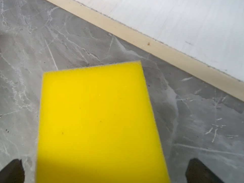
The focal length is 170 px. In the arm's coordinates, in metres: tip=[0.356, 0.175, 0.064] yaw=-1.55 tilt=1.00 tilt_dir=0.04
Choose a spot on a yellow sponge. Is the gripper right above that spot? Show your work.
Yellow sponge: pixel (96, 123)
Where the gripper would land: (105, 167)
Offset right in the image: about -0.006 m
Offset up in the image: about 0.021 m
Image right, in the arm's axes = (cos(yaw), sin(yaw)) = (cos(-1.55), sin(-1.55)) = (0.021, -1.000)
Image up, in the arm's axes = (-sin(yaw), cos(yaw)) = (1.000, 0.021)
Move = offset right * image right + offset up * image up = -0.006 * (0.021, -1.000) + 0.021 * (1.000, 0.021) = (0.021, 0.006) m
Target = tip + move = (0.356, 0.175) + (0.021, 0.006) = (0.377, 0.181) m
Distance to move = sqrt(0.021^2 + 0.006^2) = 0.022 m
Lined up (within 0.02 m)? 0.022 >= 0.02, so no
